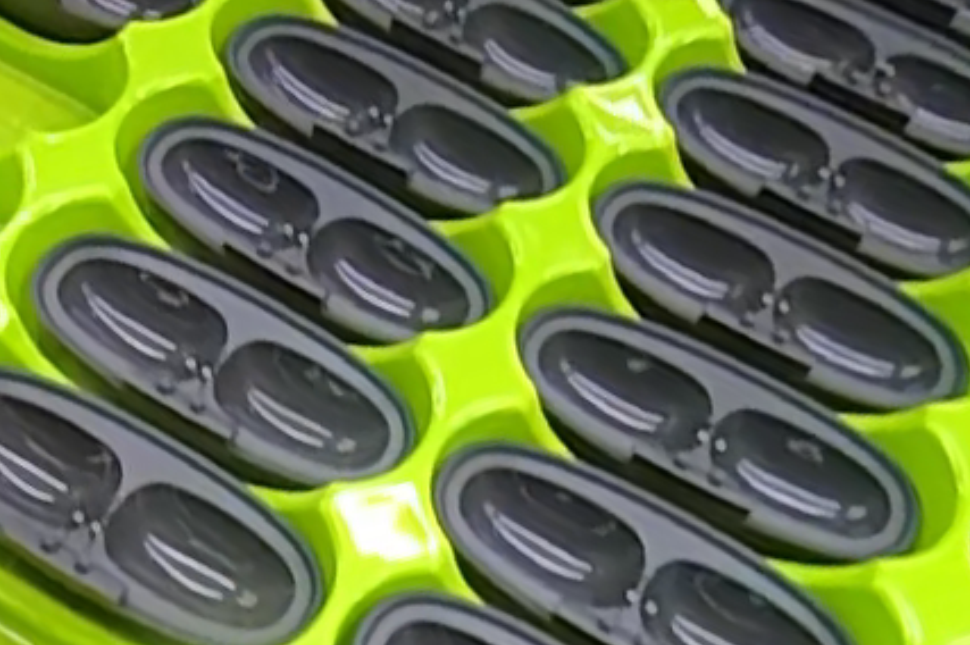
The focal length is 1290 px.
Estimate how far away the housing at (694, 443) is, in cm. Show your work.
Endpoints: (524, 325), (912, 545)
Actual size ≈ 7.2 cm
Size in the image = √((912 - 524)² + (545 - 325)²) = 446 px
Distance = focal length · actual size / size in the image = 1290 · 7.2 / 446 = 20.8 cm
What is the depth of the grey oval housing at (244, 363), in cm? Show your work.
Endpoints: (47, 255), (389, 469)
Actual size ≈ 6.5 cm
Size in the image = √((389 - 47)² + (469 - 255)²) = 403 px
Distance = focal length · actual size / size in the image = 1290 · 6.5 / 403 = 20.8 cm
